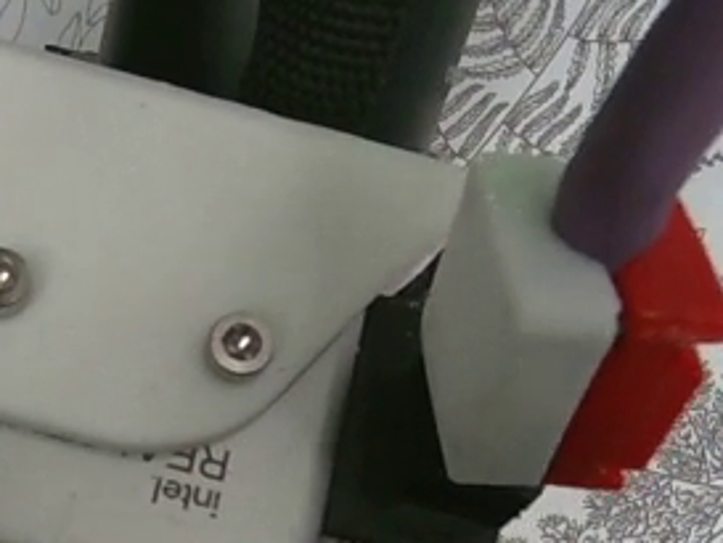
From the camera's point of view, how much farther is point (297, 54) than point (390, 297)? 0.060 m
From the camera's point of view, how much farther is point (562, 147) than point (316, 443)? 0.178 m
From the camera's point of view, how much farther is point (215, 109) than point (681, 358)? 0.021 m
Report the depth value at point (284, 515). 0.083 m
